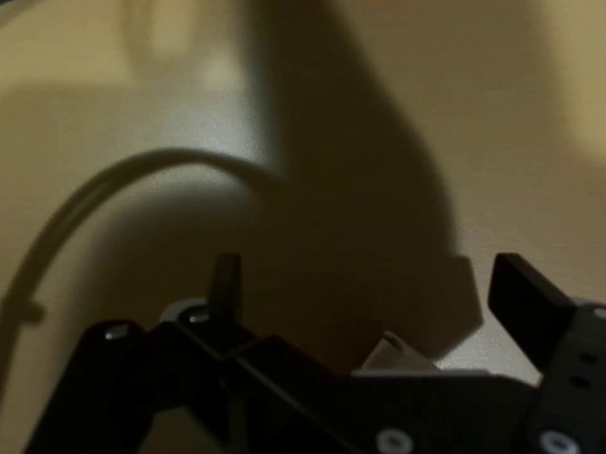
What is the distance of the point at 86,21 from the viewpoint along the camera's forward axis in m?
0.251

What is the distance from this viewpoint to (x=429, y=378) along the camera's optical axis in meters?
0.098

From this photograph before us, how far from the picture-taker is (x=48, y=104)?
0.779 ft

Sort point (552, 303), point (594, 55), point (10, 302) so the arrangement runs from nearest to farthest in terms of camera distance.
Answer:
point (552, 303)
point (10, 302)
point (594, 55)

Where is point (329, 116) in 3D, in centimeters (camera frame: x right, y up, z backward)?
(1.4, 5.7, -23.9)

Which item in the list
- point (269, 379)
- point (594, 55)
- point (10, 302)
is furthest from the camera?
point (594, 55)

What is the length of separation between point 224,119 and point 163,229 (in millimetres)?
65

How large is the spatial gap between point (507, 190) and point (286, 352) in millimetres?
182

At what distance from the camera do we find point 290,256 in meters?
0.222

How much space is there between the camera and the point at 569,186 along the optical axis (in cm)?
23.8

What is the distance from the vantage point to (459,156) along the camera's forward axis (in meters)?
0.239

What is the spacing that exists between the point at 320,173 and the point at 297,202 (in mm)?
19

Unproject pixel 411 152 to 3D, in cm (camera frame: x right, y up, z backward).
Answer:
(5.4, 3.8, -23.7)

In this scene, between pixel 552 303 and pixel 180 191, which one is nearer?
pixel 552 303

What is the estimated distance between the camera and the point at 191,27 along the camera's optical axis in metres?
0.252

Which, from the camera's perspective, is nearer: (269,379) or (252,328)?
(269,379)

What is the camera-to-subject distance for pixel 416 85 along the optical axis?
0.247 metres

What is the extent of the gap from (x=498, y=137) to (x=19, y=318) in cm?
25.1

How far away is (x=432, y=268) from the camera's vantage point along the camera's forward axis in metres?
0.224

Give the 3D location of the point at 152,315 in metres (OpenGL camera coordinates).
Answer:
(-0.070, -0.041, -0.213)

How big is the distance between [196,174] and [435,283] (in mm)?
128

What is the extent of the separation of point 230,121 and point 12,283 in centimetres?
13.2
